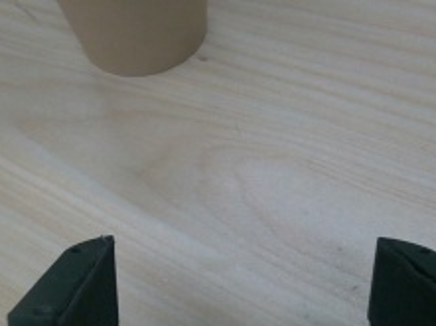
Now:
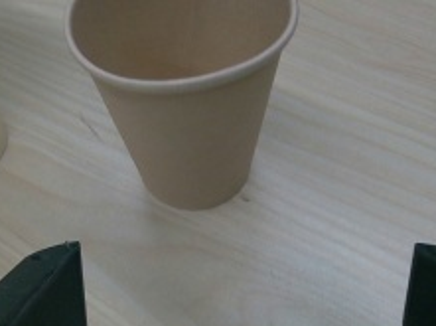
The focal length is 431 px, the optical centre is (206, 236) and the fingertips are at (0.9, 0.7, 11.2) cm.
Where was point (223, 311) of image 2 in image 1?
[183, 170]
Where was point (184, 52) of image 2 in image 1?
out of view
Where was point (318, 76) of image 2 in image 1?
out of view
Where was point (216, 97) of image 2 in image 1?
out of view
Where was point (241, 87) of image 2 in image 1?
out of view
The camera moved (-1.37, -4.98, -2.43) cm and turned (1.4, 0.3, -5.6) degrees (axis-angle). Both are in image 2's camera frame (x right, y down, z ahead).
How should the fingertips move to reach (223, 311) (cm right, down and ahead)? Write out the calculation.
Match in image 1: (183, 170)
Lens distortion: small
With the camera's turn undone = (183, 170) rotated by (-1.4, -0.3, 5.6) degrees = (187, 179)
Disparity in y = 179 - 311 = -132 px
Pixels from centre = 179 - 236 = -57 px
Depth = (focal length × move down - pixels from centre × move ahead) / disparity = (431 × (-4.98) - (-57) × (-2.43)) / (-132) = (-2146.38 - 138.51) / (-132) = -2284.89 / (-132) = 17.3 cm
Right of the camera = (x - centre x) × depth / focal length = (223 - 206) × 17.3 / 431 = 0.7 cm
Down from the camera = (y - centre y) × depth / focal length = (311 - 236) × 17.3 / 431 = 3.0 cm
Offset = (right, down, depth) - fingertips = (0.7, 3.0, 17.3) - (0.9, 0.7, 11.2) = (-0.2, 2.3, 6.1) cm
If I closed now, would that point be between the fingertips? no
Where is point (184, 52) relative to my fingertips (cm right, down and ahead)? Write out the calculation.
Match in image 1: out of view, so can't triangulate
Estimated depth ≈ 18.9 cm
Right of the camera = (x - centre x) × depth / focal length = (184 - 206) × 18.9 / 431 = -1.0 cm
Down from the camera = (y - centre y) × depth / focal length = (52 - 236) × 18.9 / 431 = -8.1 cm
Offset = (right, down, depth) - fingertips = (-1.0, -8.1, 18.9) - (0.9, 0.7, 11.2) = (-1.9, -8.8, 7.7) cm
If I closed now, would that point be between the fingertips? no
